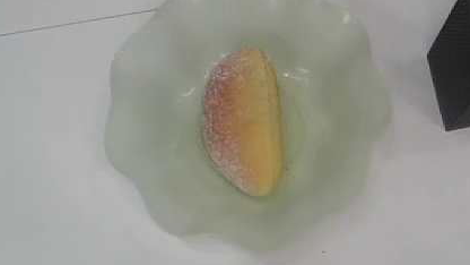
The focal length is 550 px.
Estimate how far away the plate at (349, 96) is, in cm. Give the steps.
Actual size ≈ 20.9 cm
Edges: (111, 86), (378, 134)
Size in the image = √((378 - 111)² + (134 - 86)²) = 271 px
Depth = focal length · actual size / size in the image = 550 · 20.9 / 271 = 42.4 cm
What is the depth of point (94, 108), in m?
0.491
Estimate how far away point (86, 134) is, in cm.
48.6
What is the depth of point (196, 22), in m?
0.455
